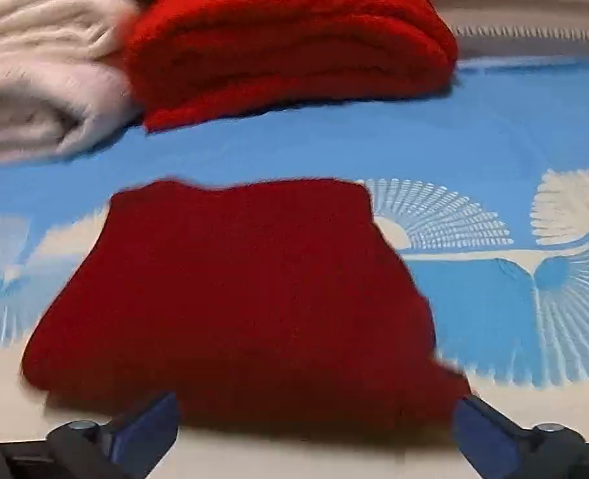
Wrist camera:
Q1. Is the surface at (374, 388) more in the foreground than the surface at (314, 144)? Yes or no?
A1. Yes

Q2. Check which of the surface at (8, 1) and the surface at (495, 294) is farther from the camera.
A2. surface at (8, 1)

Q3. What's the depth to the surface at (550, 2)? I need it in inches. Roughly is fine. Leave out the unit.
A3. 41

Q4. Depth reading at the surface at (453, 5)? I need it in inches. Roughly is fine. Leave out the unit.
A4. 43

